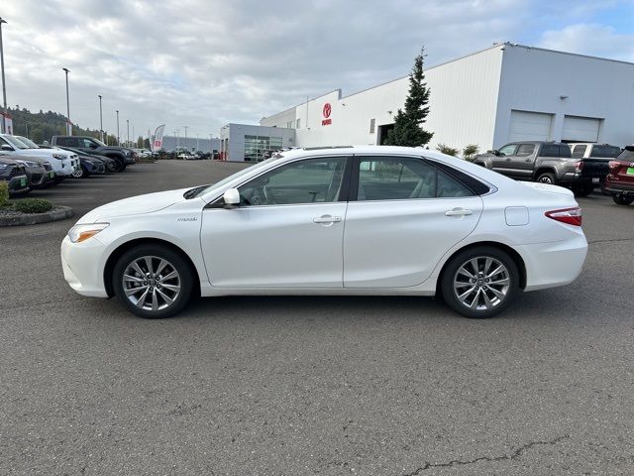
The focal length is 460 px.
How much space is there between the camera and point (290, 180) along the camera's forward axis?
438 cm

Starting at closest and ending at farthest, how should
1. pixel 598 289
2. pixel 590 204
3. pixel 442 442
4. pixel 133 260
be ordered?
pixel 442 442, pixel 133 260, pixel 598 289, pixel 590 204

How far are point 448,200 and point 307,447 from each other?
8.75ft

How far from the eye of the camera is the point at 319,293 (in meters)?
4.34

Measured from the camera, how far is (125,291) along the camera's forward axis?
423 cm

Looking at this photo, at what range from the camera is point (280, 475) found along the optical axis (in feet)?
7.66

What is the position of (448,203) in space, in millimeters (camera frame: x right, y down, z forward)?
(1234, -321, 4305)

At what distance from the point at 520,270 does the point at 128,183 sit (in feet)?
58.7

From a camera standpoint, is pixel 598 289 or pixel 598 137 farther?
pixel 598 137

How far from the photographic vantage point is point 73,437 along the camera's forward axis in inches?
102

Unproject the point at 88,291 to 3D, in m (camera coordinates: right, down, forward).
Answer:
(-2.11, 0.49, 4.22)

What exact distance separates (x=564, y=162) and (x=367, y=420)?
15.9 metres

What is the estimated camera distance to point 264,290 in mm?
4258

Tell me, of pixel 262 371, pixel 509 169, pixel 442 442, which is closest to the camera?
pixel 442 442

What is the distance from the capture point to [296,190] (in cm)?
437

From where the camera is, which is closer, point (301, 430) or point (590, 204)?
point (301, 430)

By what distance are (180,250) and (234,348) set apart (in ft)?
3.57

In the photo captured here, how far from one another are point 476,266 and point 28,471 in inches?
146

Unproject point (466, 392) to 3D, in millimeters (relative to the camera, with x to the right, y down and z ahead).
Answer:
(1026, 1060, 3150)

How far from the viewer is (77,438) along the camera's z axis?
102 inches

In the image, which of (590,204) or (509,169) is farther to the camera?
(509,169)

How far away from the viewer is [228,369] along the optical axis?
3.41 metres

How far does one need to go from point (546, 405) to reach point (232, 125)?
2741 inches
